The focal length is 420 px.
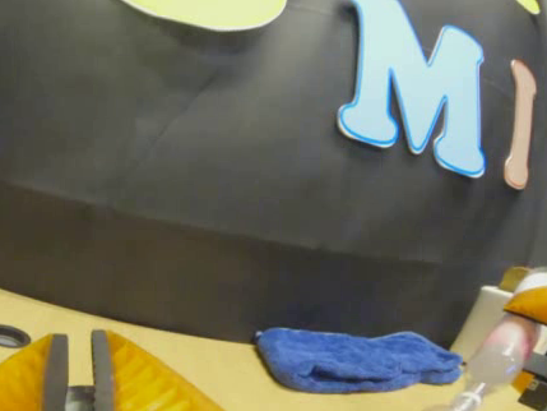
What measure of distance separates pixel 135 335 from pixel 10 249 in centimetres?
24.9

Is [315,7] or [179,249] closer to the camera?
[179,249]

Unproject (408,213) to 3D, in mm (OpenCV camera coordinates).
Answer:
(265, 24, 753)

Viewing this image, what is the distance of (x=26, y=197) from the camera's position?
0.50m

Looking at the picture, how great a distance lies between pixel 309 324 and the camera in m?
0.71

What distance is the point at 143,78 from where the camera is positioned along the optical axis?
554 mm

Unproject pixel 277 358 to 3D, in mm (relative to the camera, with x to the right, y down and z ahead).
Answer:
(29, 263, 604)

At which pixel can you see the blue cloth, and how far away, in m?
[348, 359], 0.629 m

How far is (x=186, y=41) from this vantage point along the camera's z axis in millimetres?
577

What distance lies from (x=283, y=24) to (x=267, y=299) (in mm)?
513

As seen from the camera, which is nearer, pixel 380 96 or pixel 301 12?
pixel 301 12

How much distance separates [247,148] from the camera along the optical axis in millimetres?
627

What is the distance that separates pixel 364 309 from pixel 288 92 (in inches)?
17.96

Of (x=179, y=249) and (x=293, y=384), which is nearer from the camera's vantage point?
(x=293, y=384)

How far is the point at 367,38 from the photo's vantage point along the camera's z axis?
2.307ft

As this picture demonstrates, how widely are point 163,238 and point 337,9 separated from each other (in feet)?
1.81

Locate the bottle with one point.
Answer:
(486, 361)

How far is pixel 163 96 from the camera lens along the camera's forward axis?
1.871ft

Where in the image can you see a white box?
[486,312]

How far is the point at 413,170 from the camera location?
0.75m
